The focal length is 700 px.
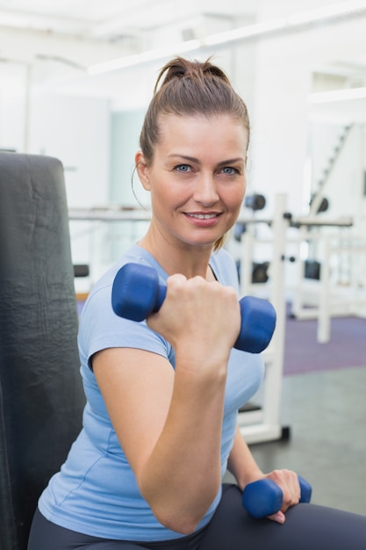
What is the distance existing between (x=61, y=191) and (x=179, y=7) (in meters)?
7.51

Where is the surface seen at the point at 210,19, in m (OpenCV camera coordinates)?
(0.31, -2.87, 7.89)

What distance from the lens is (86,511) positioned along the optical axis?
3.17 feet

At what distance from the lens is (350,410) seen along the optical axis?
3664mm

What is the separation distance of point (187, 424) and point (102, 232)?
7996 mm

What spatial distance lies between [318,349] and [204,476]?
469 centimetres

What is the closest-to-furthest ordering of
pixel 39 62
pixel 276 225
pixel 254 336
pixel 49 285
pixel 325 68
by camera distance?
pixel 254 336 < pixel 49 285 < pixel 276 225 < pixel 325 68 < pixel 39 62

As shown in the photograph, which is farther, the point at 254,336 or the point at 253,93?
the point at 253,93

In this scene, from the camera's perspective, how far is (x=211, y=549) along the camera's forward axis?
42.3 inches

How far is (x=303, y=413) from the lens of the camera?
11.8ft

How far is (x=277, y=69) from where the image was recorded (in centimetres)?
737

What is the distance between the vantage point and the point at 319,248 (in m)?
7.32

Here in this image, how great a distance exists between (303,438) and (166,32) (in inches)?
268

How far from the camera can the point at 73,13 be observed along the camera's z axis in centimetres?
844

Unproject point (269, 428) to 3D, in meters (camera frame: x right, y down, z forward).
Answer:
(0.40, 0.70, 3.20)

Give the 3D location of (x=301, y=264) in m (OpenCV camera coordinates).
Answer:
(1.15, -0.11, 6.78)

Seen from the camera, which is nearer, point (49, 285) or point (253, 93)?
point (49, 285)

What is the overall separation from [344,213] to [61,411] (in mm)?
6157

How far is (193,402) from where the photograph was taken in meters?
0.66

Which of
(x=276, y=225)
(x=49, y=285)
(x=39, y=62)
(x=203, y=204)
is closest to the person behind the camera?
(x=203, y=204)

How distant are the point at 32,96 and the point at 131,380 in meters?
8.85

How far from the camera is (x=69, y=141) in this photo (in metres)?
9.18

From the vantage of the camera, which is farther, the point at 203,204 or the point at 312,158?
the point at 312,158
